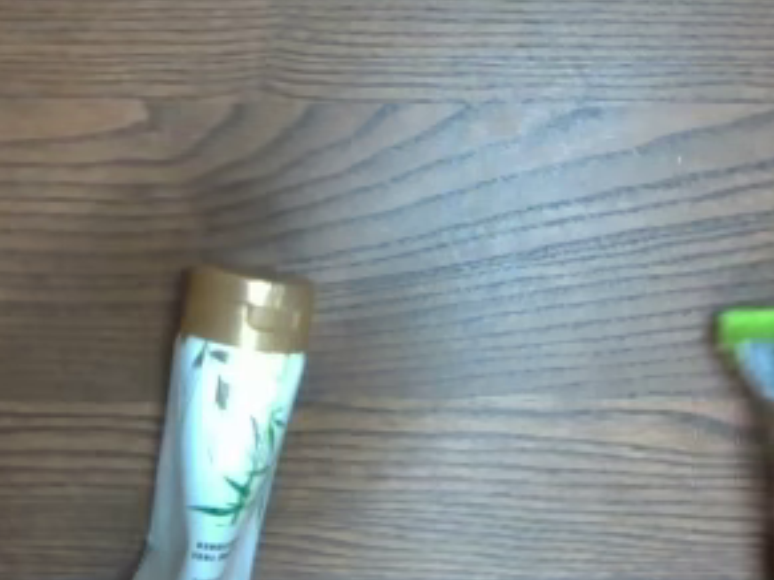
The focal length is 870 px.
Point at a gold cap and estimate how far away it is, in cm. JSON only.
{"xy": [248, 307], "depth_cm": 30.2}
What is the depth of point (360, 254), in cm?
35.1
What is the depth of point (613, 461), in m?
0.348
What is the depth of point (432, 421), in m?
0.347
